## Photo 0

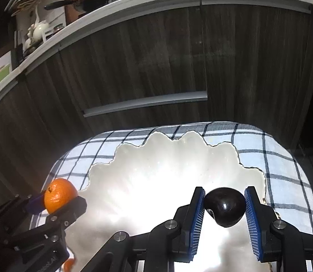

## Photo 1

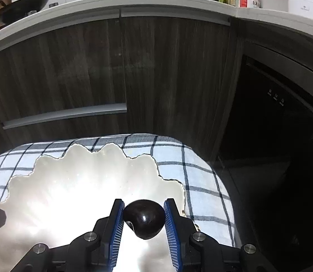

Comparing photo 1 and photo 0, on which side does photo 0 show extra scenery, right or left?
Left.

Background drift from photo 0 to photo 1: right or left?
Left.

